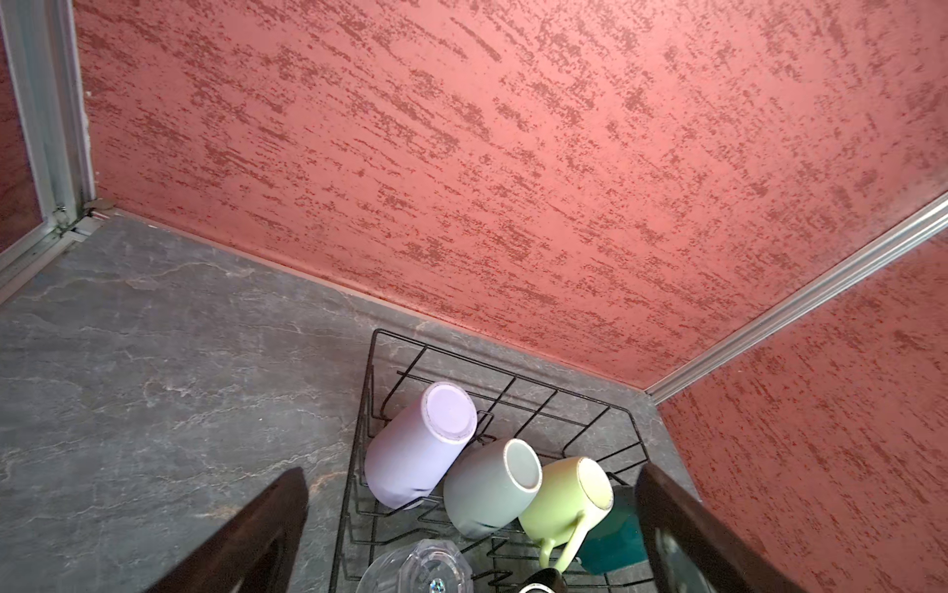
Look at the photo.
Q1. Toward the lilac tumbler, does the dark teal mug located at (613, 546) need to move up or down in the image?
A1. Up

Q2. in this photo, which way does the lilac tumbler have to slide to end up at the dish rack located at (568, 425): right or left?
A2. Right

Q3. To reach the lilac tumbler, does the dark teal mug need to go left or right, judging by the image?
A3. Left

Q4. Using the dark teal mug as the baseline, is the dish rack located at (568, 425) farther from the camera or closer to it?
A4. Farther

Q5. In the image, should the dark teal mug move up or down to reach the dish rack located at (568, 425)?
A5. Up

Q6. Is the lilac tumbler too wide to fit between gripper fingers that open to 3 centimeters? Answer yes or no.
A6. Yes

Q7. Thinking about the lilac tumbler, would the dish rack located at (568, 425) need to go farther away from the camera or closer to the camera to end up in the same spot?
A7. Closer

